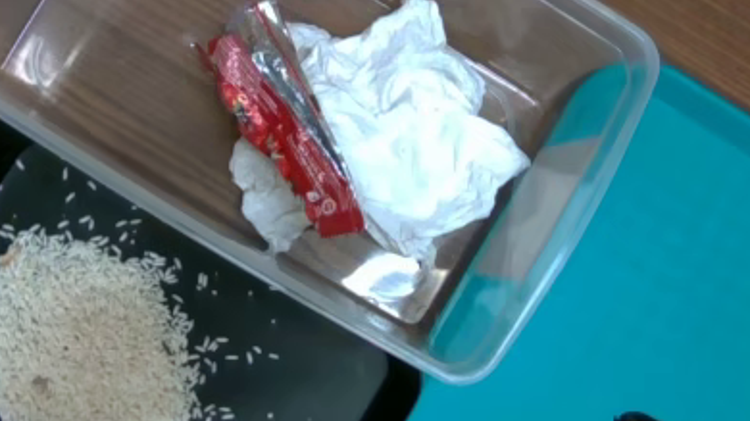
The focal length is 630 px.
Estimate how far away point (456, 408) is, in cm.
36.6
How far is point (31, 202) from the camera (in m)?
0.36
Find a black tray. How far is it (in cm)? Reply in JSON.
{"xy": [329, 371], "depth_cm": 36.3}
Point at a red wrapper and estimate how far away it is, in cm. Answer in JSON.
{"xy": [249, 54], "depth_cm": 32.2}
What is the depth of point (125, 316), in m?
0.36
